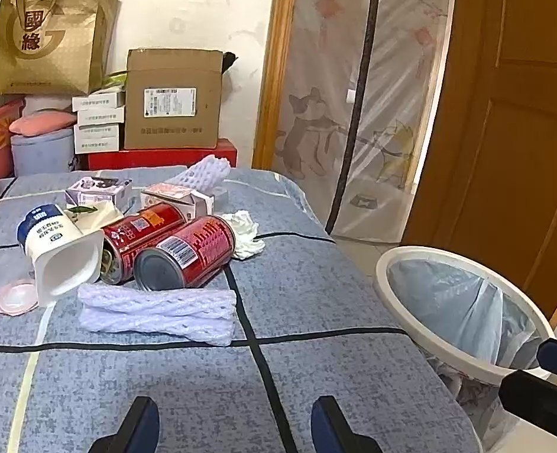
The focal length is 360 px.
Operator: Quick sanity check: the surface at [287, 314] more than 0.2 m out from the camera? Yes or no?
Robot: Yes
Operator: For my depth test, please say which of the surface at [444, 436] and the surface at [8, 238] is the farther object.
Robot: The surface at [8, 238]
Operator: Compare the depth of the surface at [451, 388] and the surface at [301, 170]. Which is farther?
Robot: The surface at [301, 170]
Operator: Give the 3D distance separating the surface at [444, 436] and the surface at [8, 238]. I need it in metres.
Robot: Approximately 0.463 m
